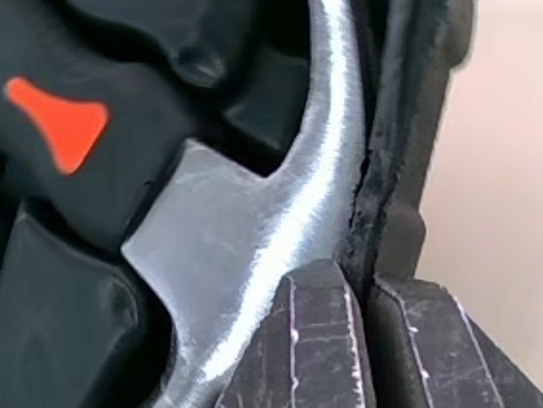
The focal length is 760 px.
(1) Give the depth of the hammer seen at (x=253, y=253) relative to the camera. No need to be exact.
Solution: About 11 centimetres from the camera.
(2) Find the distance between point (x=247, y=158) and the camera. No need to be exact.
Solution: Maybe 12 centimetres.
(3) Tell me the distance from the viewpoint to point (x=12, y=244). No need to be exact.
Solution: 13 centimetres.
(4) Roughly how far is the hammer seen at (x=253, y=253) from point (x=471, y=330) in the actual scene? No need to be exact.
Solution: Around 4 centimetres, point to point.
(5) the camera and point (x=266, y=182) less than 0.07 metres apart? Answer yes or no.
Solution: No
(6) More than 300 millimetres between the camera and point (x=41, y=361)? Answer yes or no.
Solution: No
